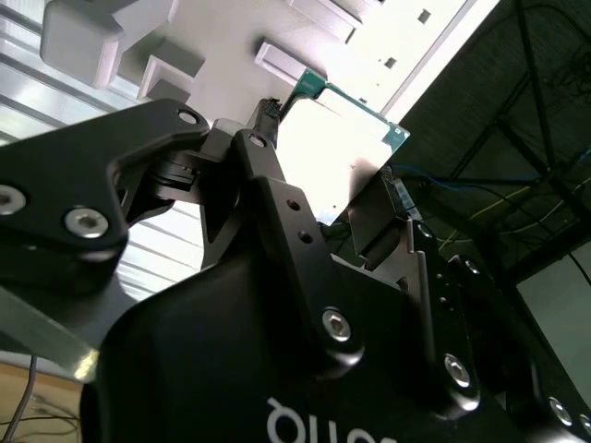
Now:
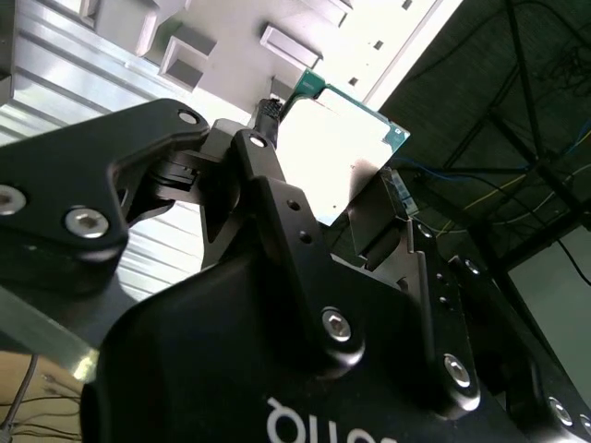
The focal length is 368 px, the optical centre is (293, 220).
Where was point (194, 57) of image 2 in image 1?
[178, 78]
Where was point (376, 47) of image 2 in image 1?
[387, 65]
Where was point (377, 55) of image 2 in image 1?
[388, 75]
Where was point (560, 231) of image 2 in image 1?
[572, 245]
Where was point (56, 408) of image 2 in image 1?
[48, 427]
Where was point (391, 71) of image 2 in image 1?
[405, 92]
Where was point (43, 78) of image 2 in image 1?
[12, 100]
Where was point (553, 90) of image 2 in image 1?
[564, 97]
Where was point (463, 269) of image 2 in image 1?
on the gripper
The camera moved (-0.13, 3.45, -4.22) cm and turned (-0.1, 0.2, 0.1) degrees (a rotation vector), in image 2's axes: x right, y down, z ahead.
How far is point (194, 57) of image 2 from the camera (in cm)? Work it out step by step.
In image 1: (178, 78)
Lens distortion: small
Corrected for the turn = (178, 78) rotated by (0.1, -0.2, -0.1) degrees = (176, 77)
Disparity in y = 77 - 57 = 20 px
Pixels from centre = 77 - 220 = -143 px
Depth = (focal length · move down - pixels from centre · move ahead) / disparity = (368 · 3.45 - (-143) · (-4.22)) / 20 = (1269.6 - 603.46) / 20 = 666.14 / 20 = 33.3 cm
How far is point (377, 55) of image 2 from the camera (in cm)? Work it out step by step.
In image 1: (388, 75)
Lens distortion: small
Corrected for the turn = (388, 75) rotated by (0.1, -0.2, -0.1) degrees = (386, 74)
Disparity in y = 74 - 55 = 19 px
Pixels from centre = 74 - 220 = -146 px
Depth = (focal length · move down - pixels from centre · move ahead) / disparity = (368 · 3.45 - (-146) · (-4.22)) / 19 = (1269.6 - 616.12) / 19 = 653.48 / 19 = 34.4 cm
